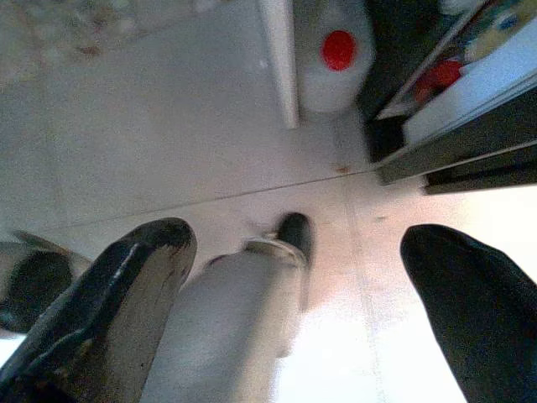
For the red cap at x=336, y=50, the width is 4.2 centimeters.
